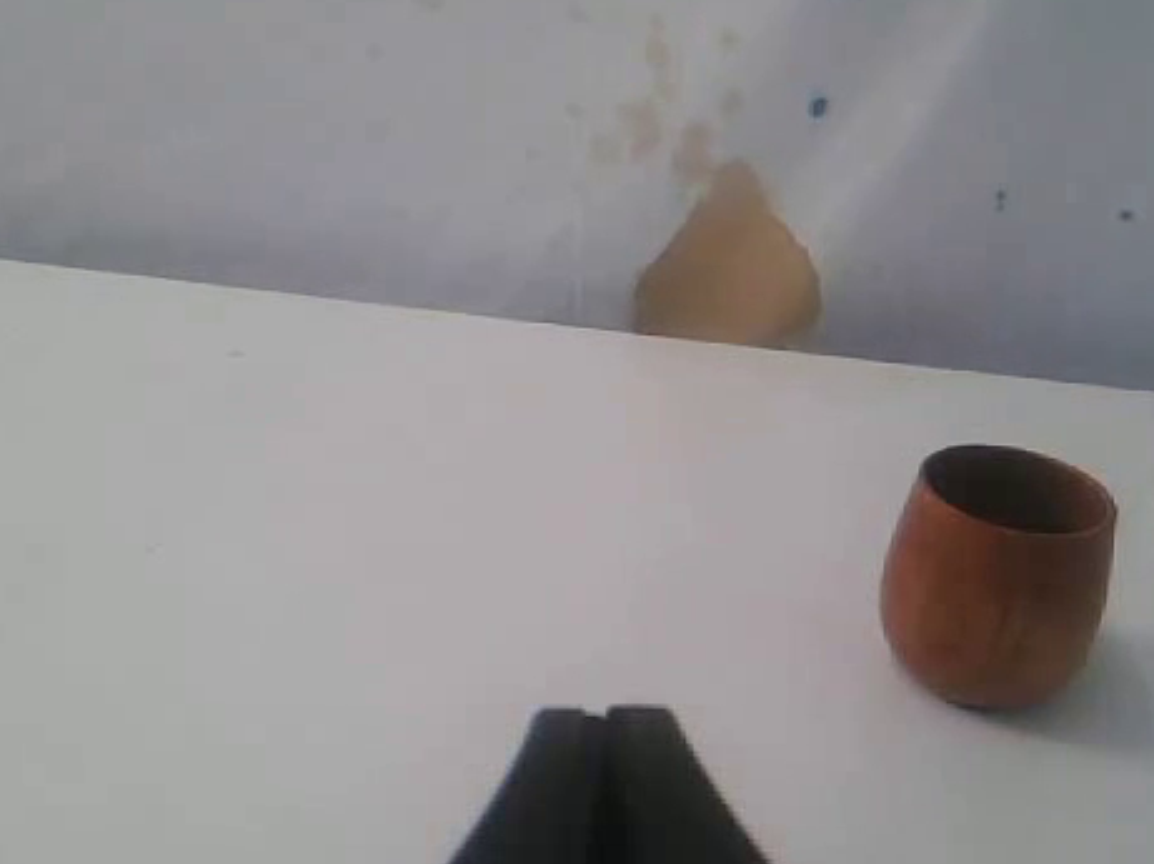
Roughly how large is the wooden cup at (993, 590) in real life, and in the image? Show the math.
Real size ~ 8.1 cm
Opposite edges: (964, 707), (1028, 452)
Apparent size = sqrt((1028 - 964)**2 + (707 - 452)**2) = 263 px
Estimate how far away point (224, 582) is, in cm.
40.2
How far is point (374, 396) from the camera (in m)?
0.54
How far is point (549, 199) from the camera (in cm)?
61.8
